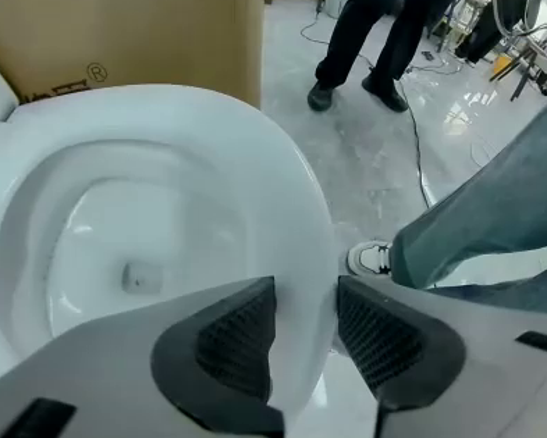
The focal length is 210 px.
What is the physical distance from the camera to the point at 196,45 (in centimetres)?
22.0

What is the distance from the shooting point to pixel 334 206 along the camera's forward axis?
761mm

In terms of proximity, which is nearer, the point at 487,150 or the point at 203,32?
the point at 203,32

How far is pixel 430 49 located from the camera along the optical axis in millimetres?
1377

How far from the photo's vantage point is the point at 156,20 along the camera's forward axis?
17.8 centimetres

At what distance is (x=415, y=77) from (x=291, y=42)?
989mm

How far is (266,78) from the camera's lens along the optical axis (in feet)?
3.29

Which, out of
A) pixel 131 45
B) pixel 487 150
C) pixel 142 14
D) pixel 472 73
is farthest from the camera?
pixel 472 73

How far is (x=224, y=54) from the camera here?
0.24 meters

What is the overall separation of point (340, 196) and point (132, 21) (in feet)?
2.51

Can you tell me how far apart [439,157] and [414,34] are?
25.28 inches

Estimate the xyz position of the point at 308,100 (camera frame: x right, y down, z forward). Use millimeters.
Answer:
(163, -585, 922)

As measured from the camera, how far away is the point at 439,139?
0.90 meters

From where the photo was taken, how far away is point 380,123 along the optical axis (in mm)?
914

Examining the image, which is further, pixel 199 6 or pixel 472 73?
pixel 472 73

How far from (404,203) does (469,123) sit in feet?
3.34

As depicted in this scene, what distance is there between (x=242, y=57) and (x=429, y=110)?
1.34 metres

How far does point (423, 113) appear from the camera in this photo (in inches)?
38.26

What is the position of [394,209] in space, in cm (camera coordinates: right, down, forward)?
(48.3, -2.5, 76.1)

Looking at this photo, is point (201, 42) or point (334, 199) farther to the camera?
point (334, 199)

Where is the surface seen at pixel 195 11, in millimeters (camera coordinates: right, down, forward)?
(-107, -245, 177)

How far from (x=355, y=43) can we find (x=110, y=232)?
102.8 centimetres

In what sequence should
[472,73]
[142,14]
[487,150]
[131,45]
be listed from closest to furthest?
[142,14] < [131,45] < [487,150] < [472,73]
